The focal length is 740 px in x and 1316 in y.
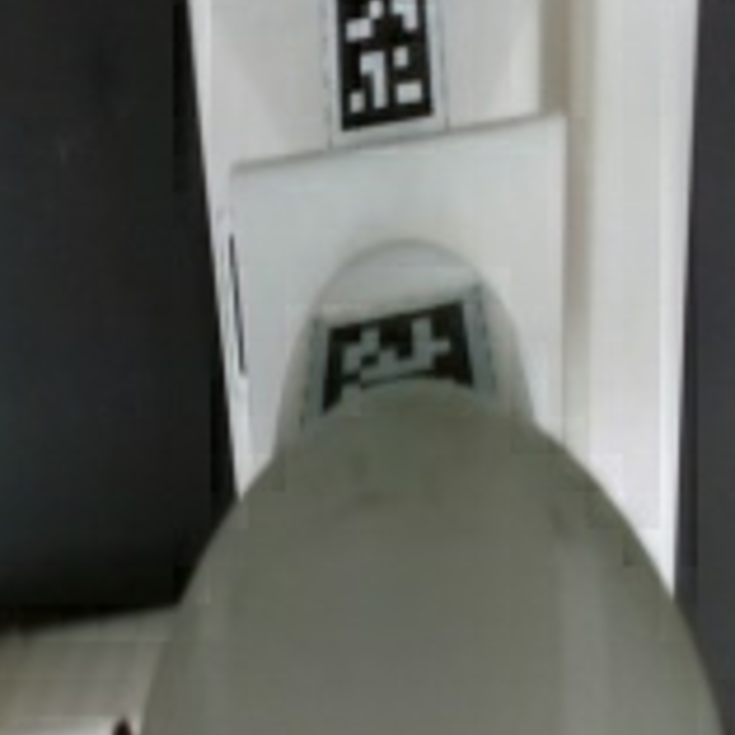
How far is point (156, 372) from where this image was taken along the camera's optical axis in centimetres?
19.4

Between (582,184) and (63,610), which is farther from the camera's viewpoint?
(63,610)

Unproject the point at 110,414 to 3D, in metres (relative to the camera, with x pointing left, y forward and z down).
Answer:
(0.068, 0.196, 0.007)

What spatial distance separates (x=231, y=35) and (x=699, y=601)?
6.10 inches

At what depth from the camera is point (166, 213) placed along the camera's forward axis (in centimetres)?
18.6

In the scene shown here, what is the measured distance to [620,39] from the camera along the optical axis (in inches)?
5.91

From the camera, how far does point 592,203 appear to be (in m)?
0.16

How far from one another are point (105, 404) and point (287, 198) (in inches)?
3.75

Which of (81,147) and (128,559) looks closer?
(81,147)

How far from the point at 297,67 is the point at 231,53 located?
1.5 cm

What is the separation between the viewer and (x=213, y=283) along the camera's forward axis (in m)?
0.19

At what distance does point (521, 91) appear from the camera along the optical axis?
16.4 centimetres

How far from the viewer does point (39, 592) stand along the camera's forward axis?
206 millimetres

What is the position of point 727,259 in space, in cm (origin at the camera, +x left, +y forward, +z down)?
(-9.3, 19.2, -1.6)

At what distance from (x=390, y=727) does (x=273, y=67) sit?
0.12 meters

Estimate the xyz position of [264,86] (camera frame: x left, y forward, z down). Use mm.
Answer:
(23, 164, -35)

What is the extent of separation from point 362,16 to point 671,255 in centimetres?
7.2

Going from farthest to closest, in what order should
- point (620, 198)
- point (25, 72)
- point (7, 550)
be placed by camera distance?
1. point (7, 550)
2. point (25, 72)
3. point (620, 198)

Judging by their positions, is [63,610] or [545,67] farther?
[63,610]

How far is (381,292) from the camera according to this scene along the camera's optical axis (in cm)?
12.0

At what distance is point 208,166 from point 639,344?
100 mm

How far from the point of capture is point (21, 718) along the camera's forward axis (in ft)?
0.60

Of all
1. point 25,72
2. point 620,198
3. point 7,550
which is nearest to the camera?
point 620,198
